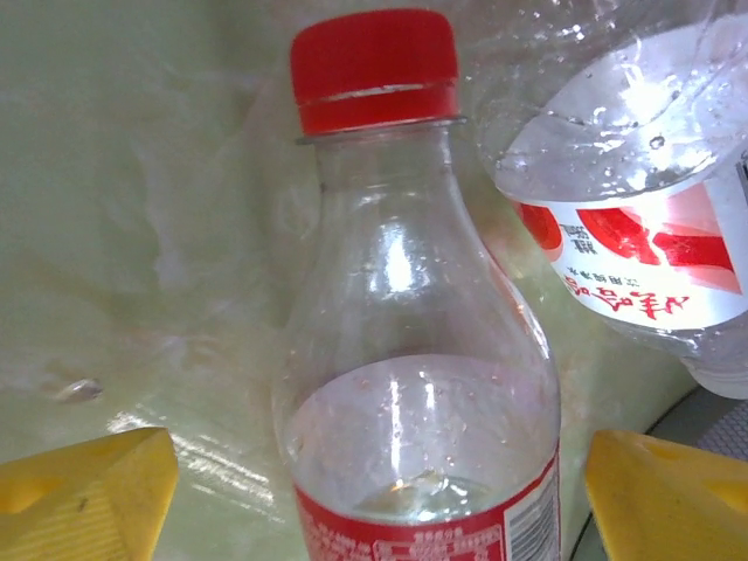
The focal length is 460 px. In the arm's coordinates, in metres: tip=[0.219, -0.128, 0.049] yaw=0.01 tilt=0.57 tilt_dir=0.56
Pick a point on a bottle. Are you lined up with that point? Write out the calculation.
Bottle: at (416, 417)
Where the gripper would land: (379, 423)
Offset right in the picture ~ 0.001 m
Offset up in the picture ~ 0.008 m
Picture right, in the arm's axes = (cos(yaw), sin(yaw)) = (cos(0.01), sin(0.01)) = (1.000, 0.010)
Picture up, in the arm's axes = (-sin(yaw), cos(yaw)) = (-0.010, 1.000)
Move = offset right * picture right + offset up * picture up = 0.001 * (1.000, 0.010) + 0.008 * (-0.010, 1.000) = (0.001, 0.008) m
Target = tip + move = (0.219, -0.128) + (0.001, 0.008) = (0.220, -0.120) m
Length of the move = sqrt(0.001**2 + 0.008**2) = 0.008 m
Lined up (within 0.02 m)? 0.008 < 0.02, so yes
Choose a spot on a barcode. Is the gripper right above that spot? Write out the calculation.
Barcode: at (533, 528)
Where the gripper would land: (379, 423)
Offset right in the picture ~ 0.026 m
Offset up in the picture ~ -0.020 m
Picture right, in the arm's axes = (cos(yaw), sin(yaw)) = (cos(0.01), sin(0.01)) = (1.000, 0.010)
Picture up, in the arm's axes = (-sin(yaw), cos(yaw)) = (-0.010, 1.000)
Move = offset right * picture right + offset up * picture up = 0.026 * (1.000, 0.010) + (-0.020) * (-0.010, 1.000) = (0.026, -0.020) m
Target = tip + move = (0.219, -0.128) + (0.026, -0.020) = (0.245, -0.148) m
Length of the move = sqrt(0.026**2 + (-0.020)**2) = 0.033 m
Lined up (within 0.02 m)? 0.033 >= 0.02, so no
